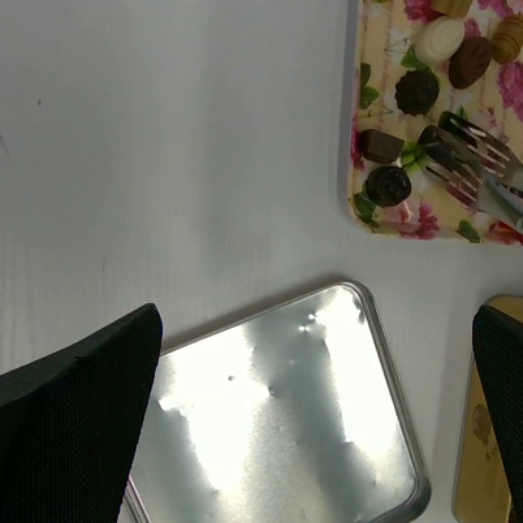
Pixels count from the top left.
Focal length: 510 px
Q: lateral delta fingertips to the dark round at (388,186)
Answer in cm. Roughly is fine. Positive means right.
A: +4
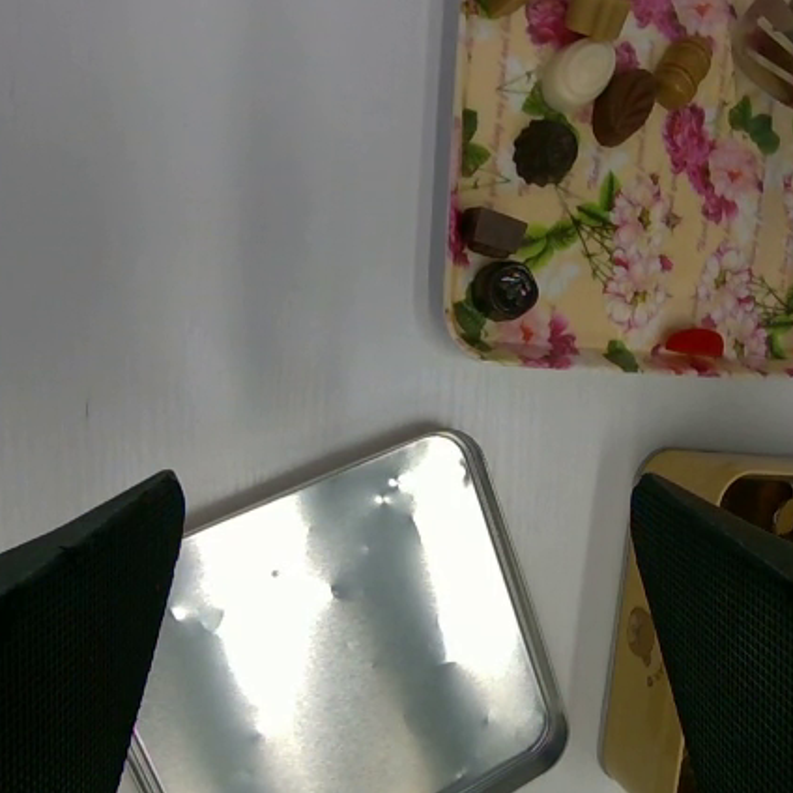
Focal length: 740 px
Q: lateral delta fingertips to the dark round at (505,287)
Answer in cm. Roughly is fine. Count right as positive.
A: +4
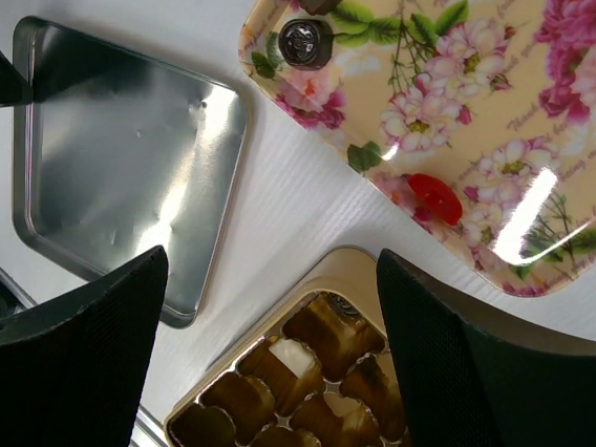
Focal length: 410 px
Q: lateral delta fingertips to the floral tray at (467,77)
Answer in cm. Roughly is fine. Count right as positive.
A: +10
